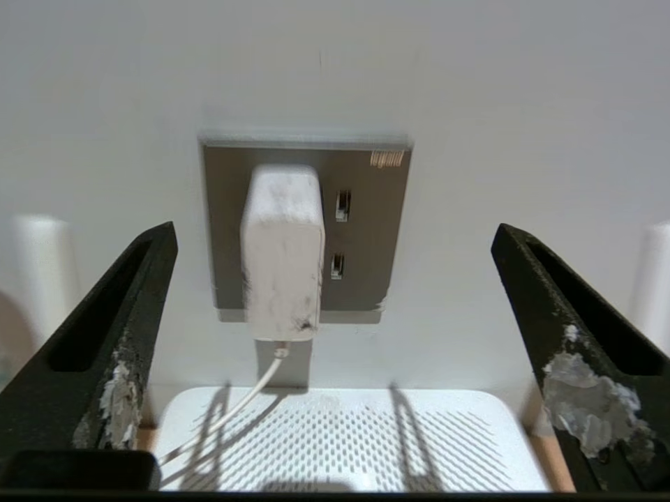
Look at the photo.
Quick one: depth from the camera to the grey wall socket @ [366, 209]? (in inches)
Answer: 7.6 inches
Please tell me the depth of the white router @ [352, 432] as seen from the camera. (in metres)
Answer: 0.246 metres
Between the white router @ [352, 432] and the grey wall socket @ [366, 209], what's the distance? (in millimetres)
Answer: 127 millimetres
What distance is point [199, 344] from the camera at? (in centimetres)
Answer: 23.9 centimetres
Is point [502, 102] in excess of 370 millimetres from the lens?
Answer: nope
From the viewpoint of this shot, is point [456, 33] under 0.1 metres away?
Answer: nope
